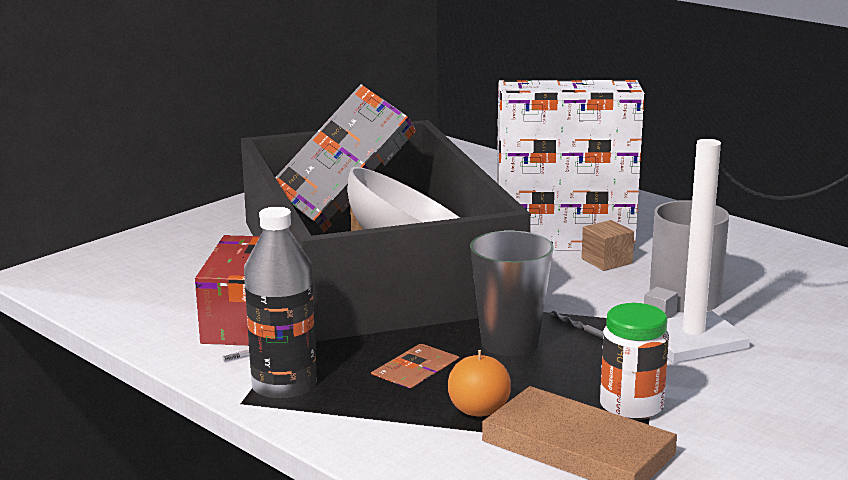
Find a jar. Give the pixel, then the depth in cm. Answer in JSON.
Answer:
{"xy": [634, 361], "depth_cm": 121.6}

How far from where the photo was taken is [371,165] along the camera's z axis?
162.0 centimetres

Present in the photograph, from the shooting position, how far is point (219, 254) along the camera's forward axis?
1.435 meters

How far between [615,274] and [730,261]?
0.506 ft

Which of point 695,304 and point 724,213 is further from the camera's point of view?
point 724,213

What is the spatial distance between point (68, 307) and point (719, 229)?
0.754 metres

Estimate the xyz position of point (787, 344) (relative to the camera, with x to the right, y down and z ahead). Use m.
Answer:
(0.395, 0.114, 1.396)

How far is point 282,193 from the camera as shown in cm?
149.9

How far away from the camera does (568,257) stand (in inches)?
63.95

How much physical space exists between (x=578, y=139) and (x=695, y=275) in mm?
296

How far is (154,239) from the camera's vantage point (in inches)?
66.56

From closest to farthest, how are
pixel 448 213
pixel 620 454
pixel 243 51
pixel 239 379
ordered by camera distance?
pixel 620 454 → pixel 239 379 → pixel 448 213 → pixel 243 51

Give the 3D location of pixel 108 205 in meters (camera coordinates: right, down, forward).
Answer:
(-0.415, -0.045, 1.690)

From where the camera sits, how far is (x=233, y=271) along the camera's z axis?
4.563 feet

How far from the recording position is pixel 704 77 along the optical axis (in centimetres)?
504.7

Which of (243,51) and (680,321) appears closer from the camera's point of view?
(680,321)

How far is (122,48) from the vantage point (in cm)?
164.4

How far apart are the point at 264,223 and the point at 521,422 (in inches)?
12.27
